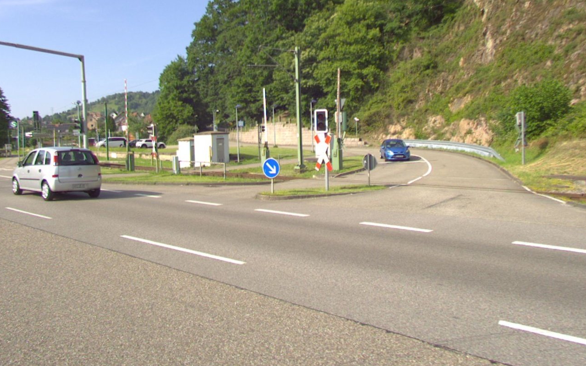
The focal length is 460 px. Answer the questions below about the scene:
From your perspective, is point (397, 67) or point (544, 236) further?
point (397, 67)

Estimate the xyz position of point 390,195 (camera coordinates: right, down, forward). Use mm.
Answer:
(2946, 356, 14306)

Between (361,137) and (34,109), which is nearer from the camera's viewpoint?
(361,137)

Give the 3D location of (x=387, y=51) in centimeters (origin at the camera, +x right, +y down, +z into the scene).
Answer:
(1129, -1538, 5496)

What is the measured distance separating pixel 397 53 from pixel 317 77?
31.1 feet

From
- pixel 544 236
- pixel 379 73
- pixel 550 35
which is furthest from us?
pixel 379 73

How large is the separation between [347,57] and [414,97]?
1217 centimetres

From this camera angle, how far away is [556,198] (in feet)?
44.3

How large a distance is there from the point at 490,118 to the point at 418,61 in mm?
15664

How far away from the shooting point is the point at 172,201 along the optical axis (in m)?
12.3

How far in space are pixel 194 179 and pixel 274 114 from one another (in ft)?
192

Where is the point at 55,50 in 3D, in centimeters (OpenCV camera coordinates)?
(-1100, -595, 1998)

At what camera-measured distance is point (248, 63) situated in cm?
6905

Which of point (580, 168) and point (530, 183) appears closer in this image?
point (530, 183)

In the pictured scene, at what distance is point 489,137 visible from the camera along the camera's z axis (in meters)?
36.8

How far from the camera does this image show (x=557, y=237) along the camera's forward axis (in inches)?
317

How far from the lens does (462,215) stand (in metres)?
10.5

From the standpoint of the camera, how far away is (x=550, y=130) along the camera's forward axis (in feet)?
89.2

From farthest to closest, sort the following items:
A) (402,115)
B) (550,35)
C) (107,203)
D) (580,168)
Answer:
(402,115)
(550,35)
(580,168)
(107,203)

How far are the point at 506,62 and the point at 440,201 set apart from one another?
106 feet

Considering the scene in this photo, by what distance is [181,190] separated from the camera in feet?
51.8

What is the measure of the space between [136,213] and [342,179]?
12325 millimetres

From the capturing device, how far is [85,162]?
12641 mm
